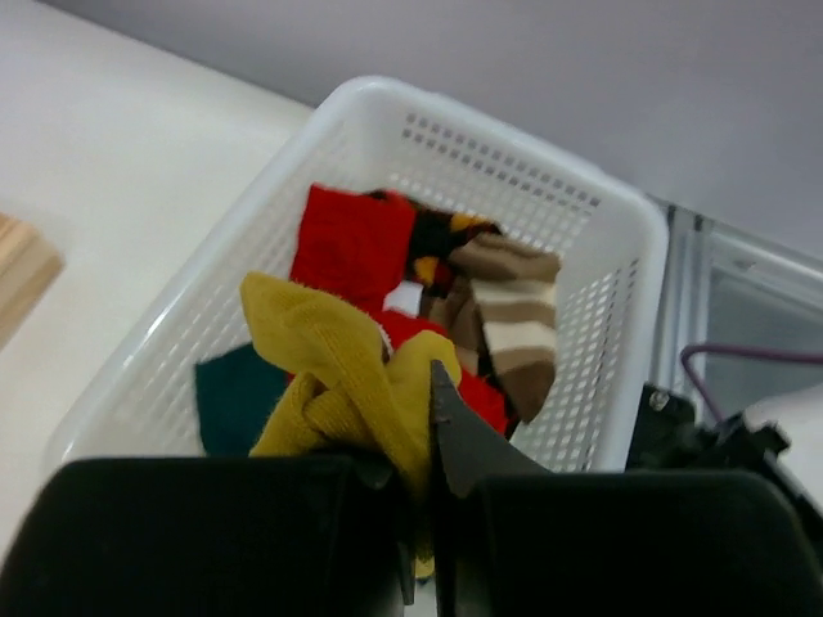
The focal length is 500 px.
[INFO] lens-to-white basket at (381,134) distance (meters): 0.397
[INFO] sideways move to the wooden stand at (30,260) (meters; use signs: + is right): -0.270
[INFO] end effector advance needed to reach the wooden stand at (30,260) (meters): 0.162
